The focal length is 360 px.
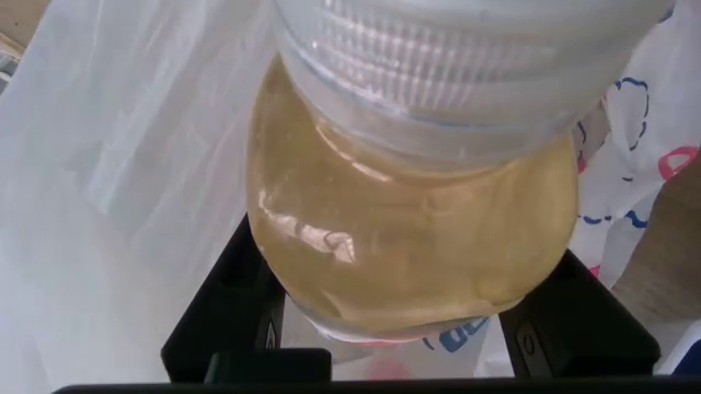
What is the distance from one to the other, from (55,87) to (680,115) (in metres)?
0.217

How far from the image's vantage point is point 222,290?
3.00 inches

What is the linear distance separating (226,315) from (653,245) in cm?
25.1

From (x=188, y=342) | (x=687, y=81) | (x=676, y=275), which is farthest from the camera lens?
(x=676, y=275)

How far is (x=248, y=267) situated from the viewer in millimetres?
82

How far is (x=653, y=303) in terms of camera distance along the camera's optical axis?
20.0cm

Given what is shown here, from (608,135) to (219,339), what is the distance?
0.153m

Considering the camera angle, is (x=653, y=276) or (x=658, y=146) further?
(x=653, y=276)

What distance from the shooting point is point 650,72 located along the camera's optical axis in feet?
0.416

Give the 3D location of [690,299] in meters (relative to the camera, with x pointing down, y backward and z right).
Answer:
(0.058, -0.195, 0.188)

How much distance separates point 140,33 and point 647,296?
0.937 feet

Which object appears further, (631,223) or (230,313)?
(631,223)

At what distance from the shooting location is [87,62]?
0.413ft

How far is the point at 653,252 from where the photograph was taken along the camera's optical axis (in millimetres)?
211

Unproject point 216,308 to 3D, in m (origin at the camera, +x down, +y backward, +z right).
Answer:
(0.023, -0.073, -0.027)

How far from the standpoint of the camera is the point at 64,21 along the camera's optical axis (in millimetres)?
125

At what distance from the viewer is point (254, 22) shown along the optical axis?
0.544 feet

